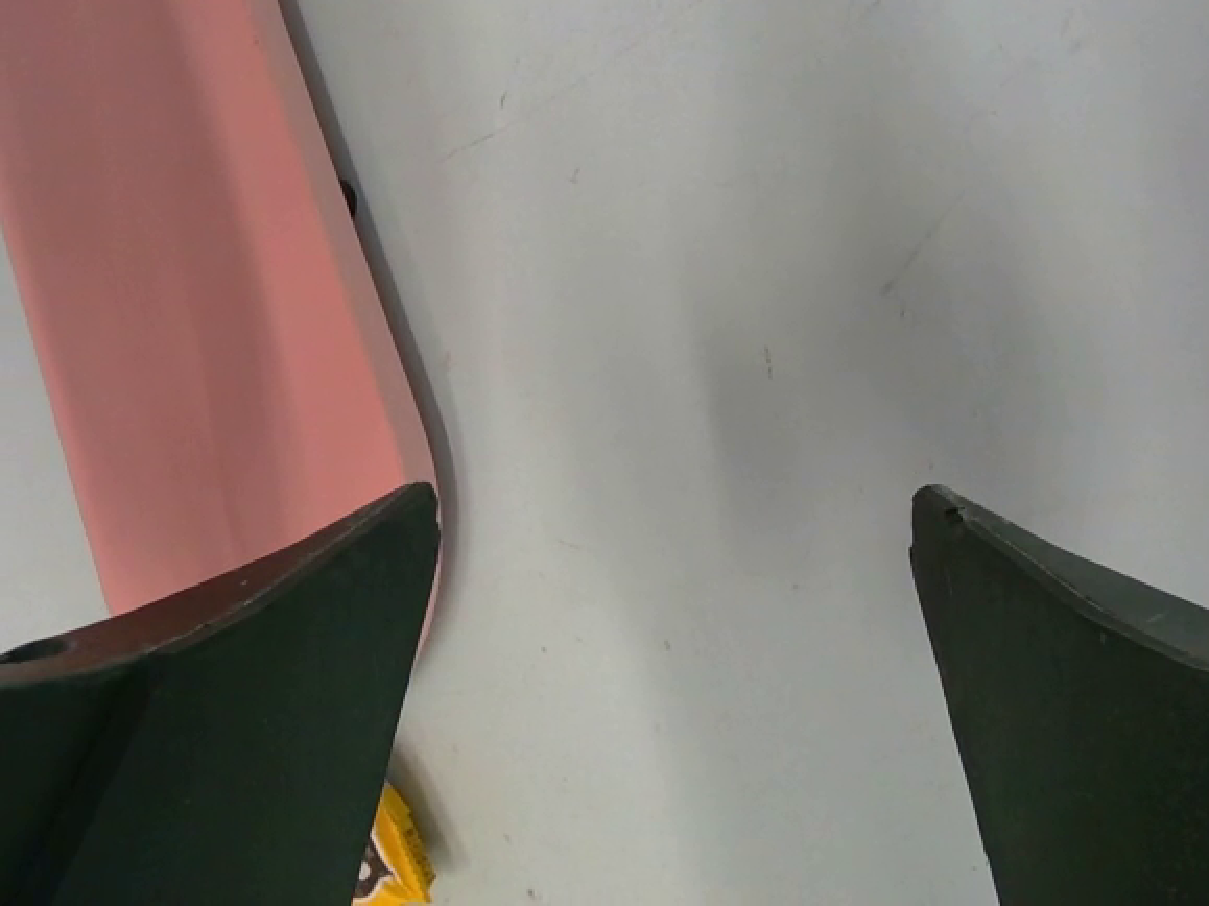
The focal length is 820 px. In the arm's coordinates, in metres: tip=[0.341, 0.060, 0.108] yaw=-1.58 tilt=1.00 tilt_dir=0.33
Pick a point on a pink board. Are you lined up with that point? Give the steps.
Pink board: pixel (224, 374)
Where the gripper would land if lowered vertically: (819, 477)
Gap right in the image ~ -0.214 m
Gap up in the image ~ 0.035 m
Image right, in the arm's axes = (cos(yaw), sin(yaw)) = (cos(-1.58), sin(-1.58)) = (-0.009, -1.000)
Image up, in the arm's axes = (-sin(yaw), cos(yaw)) = (1.000, -0.009)
Move = gap right * image right + gap up * image up = -0.214 * (-0.009, -1.000) + 0.035 * (1.000, -0.009) = (0.037, 0.214) m
Goal = tip + move = (0.341, 0.060) + (0.037, 0.214) = (0.378, 0.274) m
Distance to move = sqrt(0.037**2 + 0.214**2) = 0.217 m
Lined up (within 0.02 m)? 0.217 >= 0.02, so no
